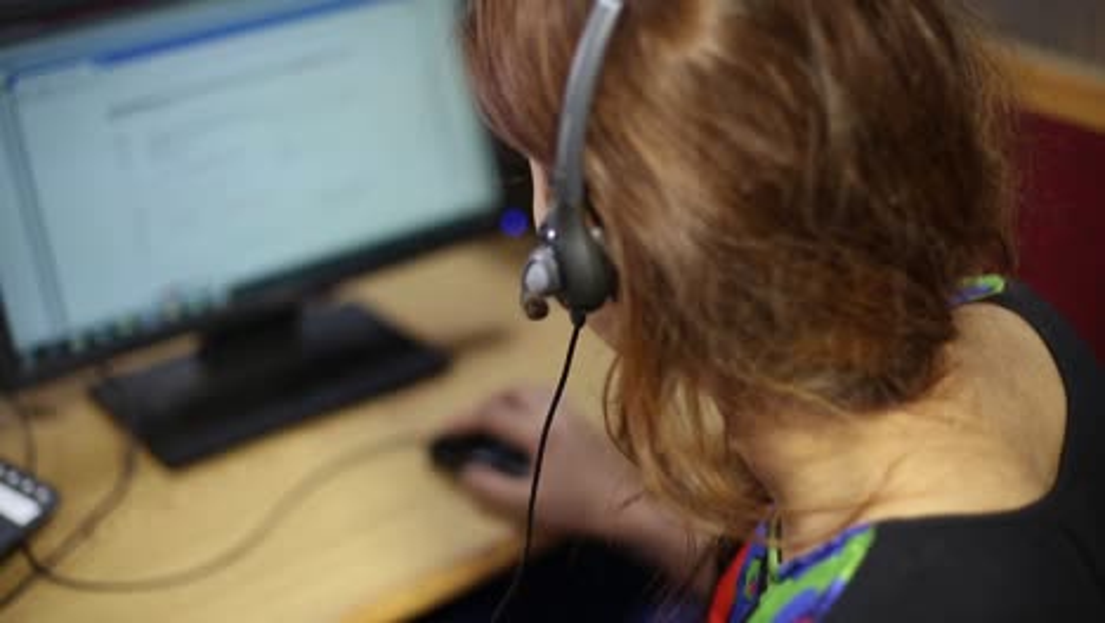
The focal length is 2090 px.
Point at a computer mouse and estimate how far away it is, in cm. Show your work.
Pixel: (478, 454)
Endpoints: (430, 447), (527, 461)
Apparent size = √((527 − 430)² + (461 − 447)²) = 98 px
Physical size ≈ 7.1 cm
Distance = focal length × physical size ÷ apparent size = 2090 × 7.1 ÷ 98 = 151.4 cm
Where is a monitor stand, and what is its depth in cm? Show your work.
Pixel: (263, 381)
Endpoints: (116, 418), (437, 352)
Apparent size = √((437 − 116)² + (418 − 352)²) = 328 px
Physical size ≈ 25.4 cm
Distance = focal length × physical size ÷ apparent size = 2090 × 25.4 ÷ 328 = 161.8 cm
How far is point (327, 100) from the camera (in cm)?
155.8
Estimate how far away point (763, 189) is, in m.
1.115
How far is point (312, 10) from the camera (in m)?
1.526
